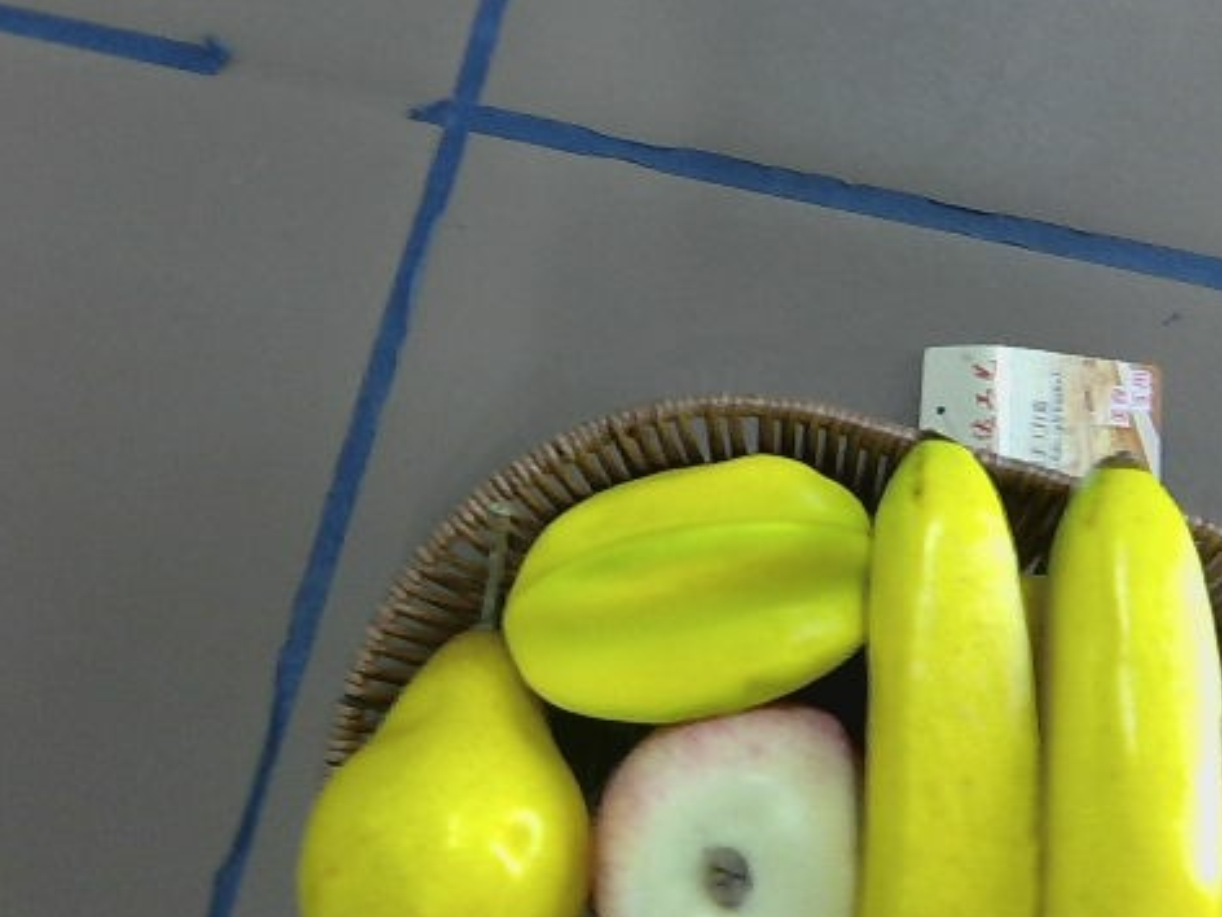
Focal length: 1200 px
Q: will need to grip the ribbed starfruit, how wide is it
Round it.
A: 6cm
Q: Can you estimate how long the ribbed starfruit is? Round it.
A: Around 10cm long.
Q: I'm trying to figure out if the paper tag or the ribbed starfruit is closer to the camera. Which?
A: The ribbed starfruit is closer to the camera.
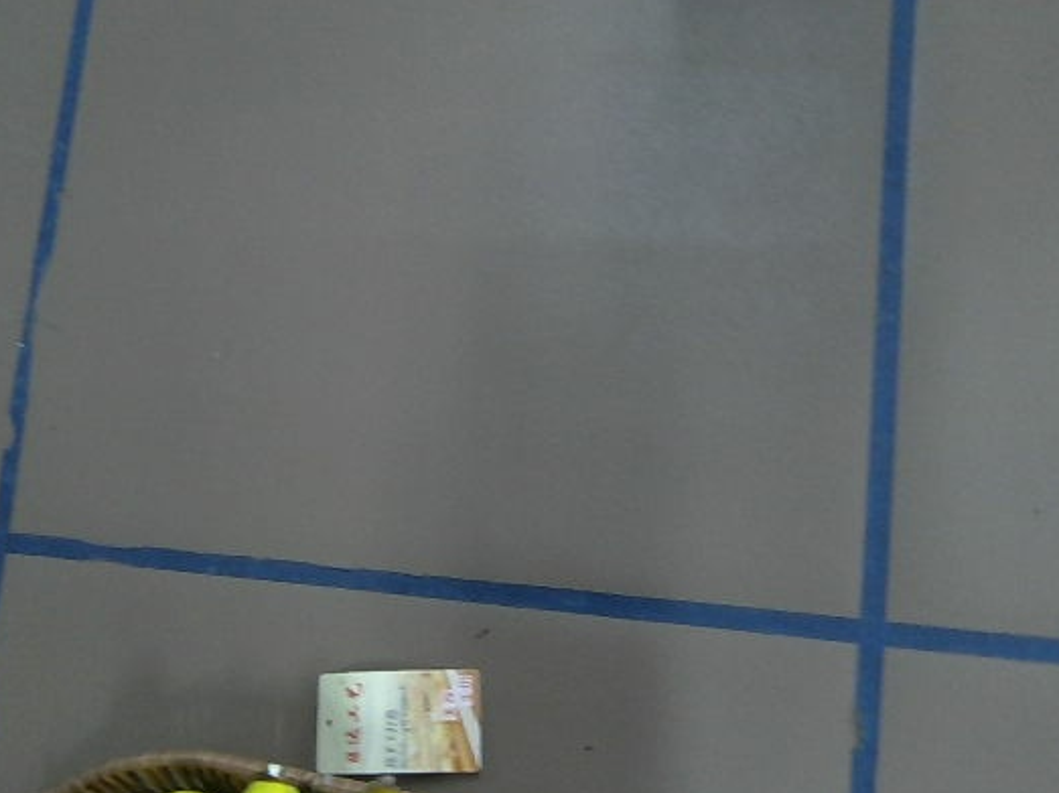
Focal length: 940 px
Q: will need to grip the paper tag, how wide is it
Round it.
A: 4cm
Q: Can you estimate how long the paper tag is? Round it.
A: Around 7cm long.
